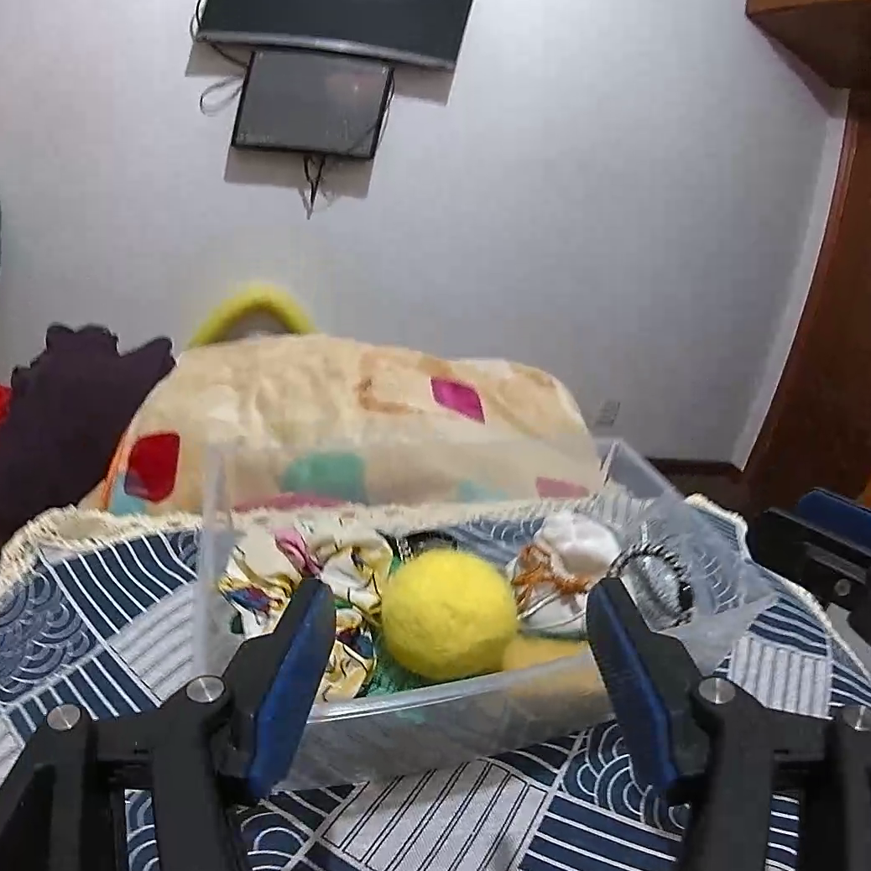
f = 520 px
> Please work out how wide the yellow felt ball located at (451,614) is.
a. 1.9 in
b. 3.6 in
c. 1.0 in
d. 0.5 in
a
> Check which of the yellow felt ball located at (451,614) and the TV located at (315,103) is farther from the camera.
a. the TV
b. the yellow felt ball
a
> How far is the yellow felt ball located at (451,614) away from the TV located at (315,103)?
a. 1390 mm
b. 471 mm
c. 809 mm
a
